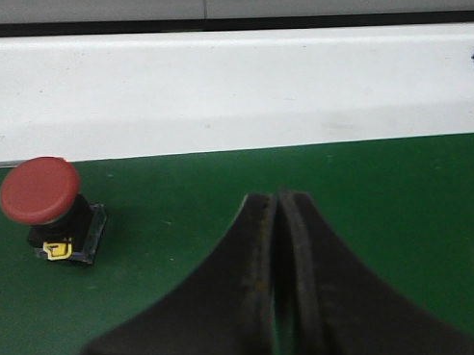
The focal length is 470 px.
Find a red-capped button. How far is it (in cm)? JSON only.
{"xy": [39, 190], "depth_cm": 24.9}
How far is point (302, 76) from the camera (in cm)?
46.7
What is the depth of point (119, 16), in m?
0.47
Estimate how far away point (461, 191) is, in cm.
33.7
